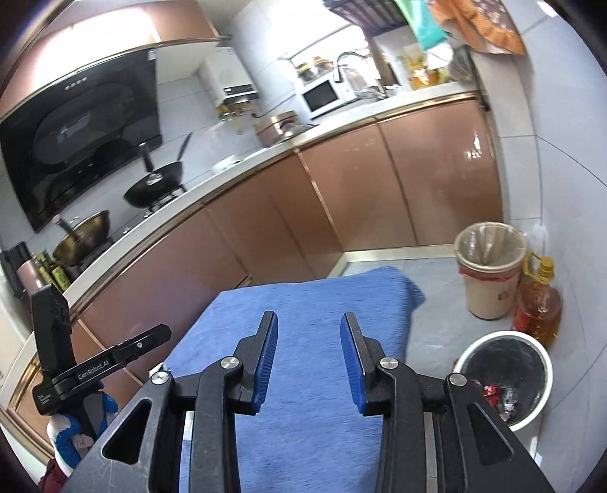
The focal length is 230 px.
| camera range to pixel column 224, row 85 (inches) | 47.6 |
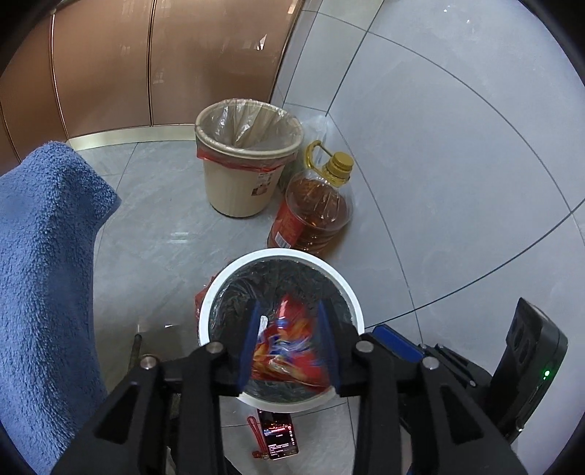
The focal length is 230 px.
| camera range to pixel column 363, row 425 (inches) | 1.8 |
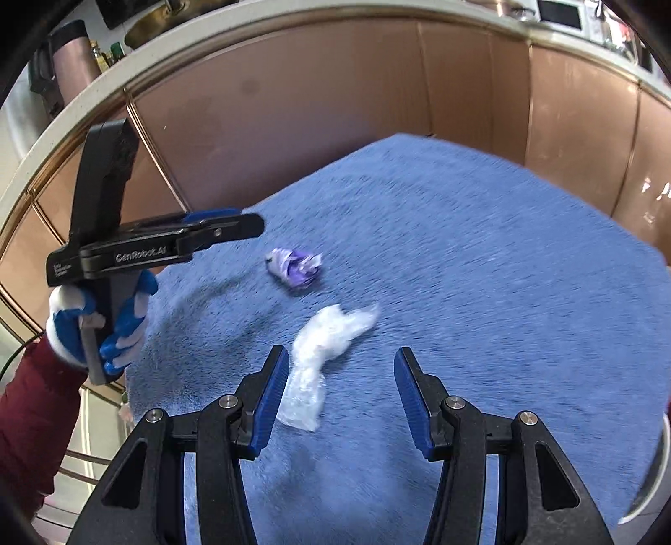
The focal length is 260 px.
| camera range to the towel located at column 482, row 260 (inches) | 8.9 |
